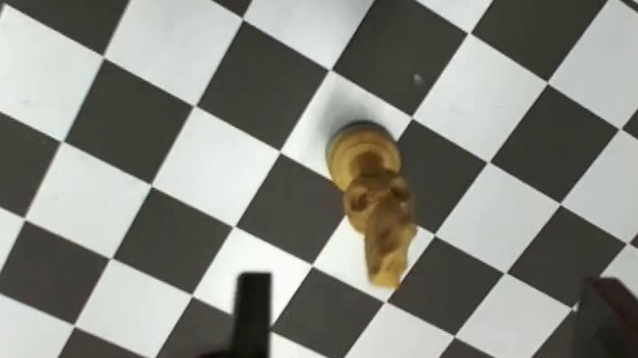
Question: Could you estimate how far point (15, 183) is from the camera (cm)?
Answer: Around 31.2 centimetres.

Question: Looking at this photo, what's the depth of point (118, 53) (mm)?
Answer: Around 299 millimetres.

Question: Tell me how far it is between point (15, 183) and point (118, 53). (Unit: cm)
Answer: Around 7.1 centimetres.

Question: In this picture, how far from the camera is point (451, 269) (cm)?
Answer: Around 35.0 centimetres.

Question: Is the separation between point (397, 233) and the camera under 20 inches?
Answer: Yes.

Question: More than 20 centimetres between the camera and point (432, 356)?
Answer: Yes.

